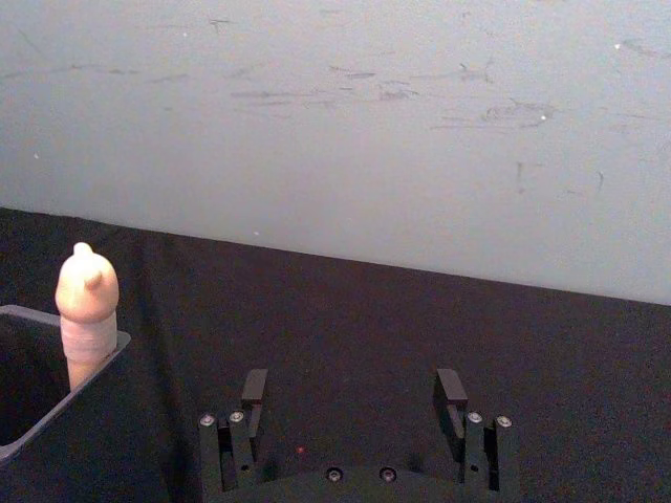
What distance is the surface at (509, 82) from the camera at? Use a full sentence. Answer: The surface at (509, 82) lies at roughly 12.6 in from the camera.
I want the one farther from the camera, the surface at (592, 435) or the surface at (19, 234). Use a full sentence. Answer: Of the surface at (592, 435) and the surface at (19, 234), the one farther from the camera is the surface at (19, 234).
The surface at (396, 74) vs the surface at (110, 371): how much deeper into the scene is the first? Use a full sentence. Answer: Subtracting the depth of the surface at (110, 371) from that of the surface at (396, 74) gives 7.9 in.
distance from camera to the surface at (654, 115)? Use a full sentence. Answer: Along the camera's viewing axis, the surface at (654, 115) is 12.0 in out.
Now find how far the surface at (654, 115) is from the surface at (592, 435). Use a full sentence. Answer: A string stretched from the surface at (592, 435) to the surface at (654, 115) would measure 9.3 in.
